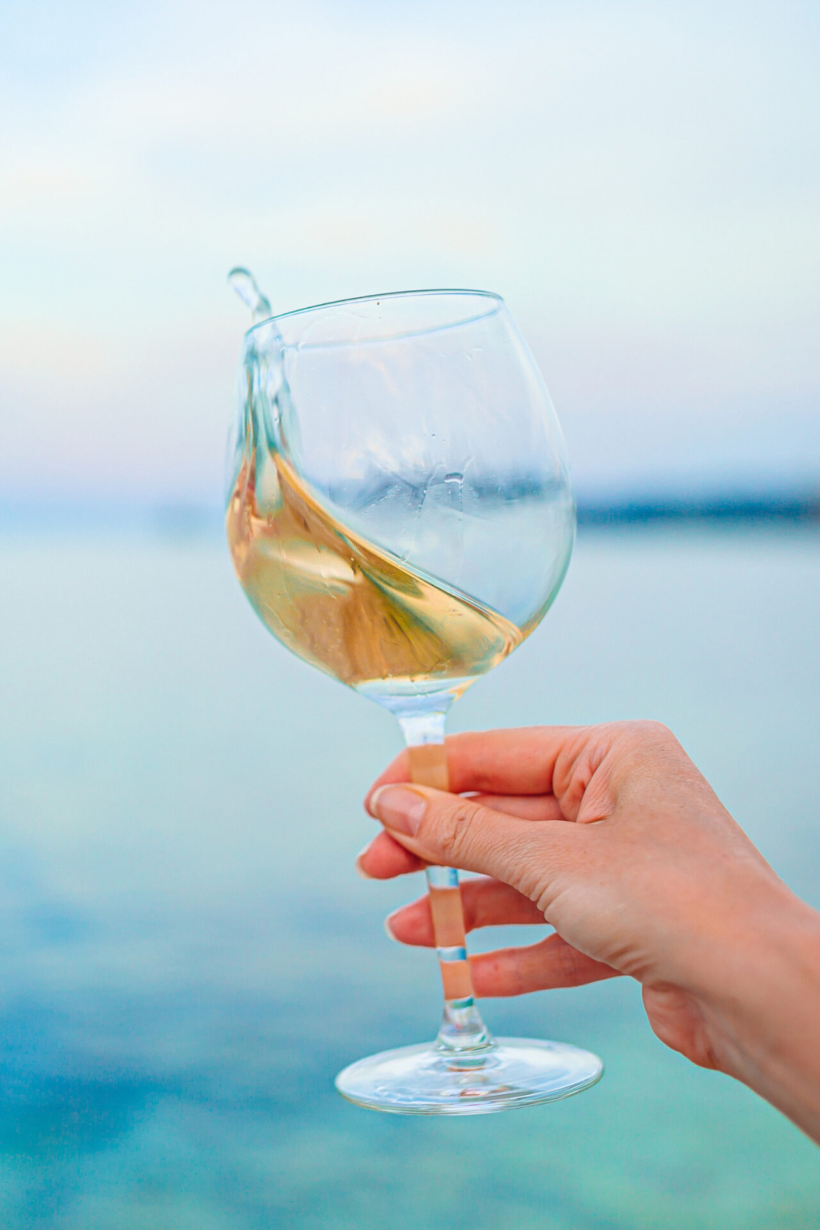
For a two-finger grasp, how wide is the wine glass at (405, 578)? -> 8.4 cm
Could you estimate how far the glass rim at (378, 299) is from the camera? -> 44.6 cm
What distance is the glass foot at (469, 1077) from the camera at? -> 46.6 cm
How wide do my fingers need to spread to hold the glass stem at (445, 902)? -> 0.8 cm
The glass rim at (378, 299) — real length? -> 6.5 cm
